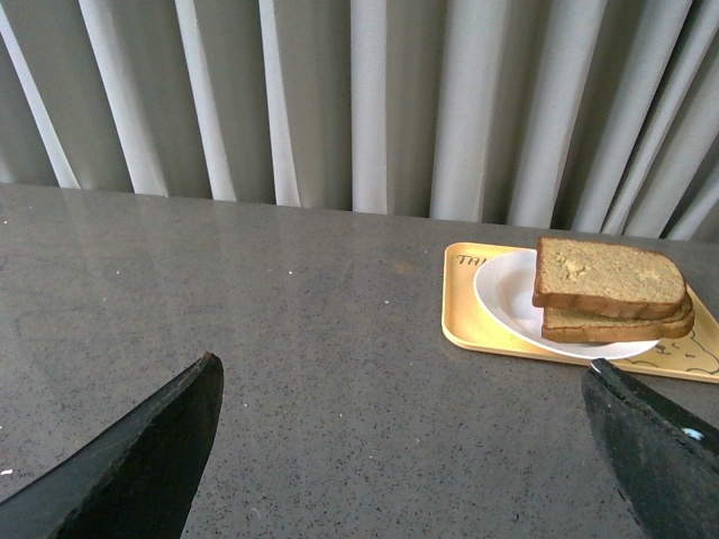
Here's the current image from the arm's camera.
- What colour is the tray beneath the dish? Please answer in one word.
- Yellow
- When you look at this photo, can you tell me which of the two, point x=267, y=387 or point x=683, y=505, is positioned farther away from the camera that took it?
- point x=267, y=387
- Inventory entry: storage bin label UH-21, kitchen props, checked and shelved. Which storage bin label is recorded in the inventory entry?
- The recorded storage bin label is UH-21.
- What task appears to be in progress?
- The gripper appears to be preparing to handle the items at the right of the work surface, although the exact task is not certain.
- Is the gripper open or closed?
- It is open.
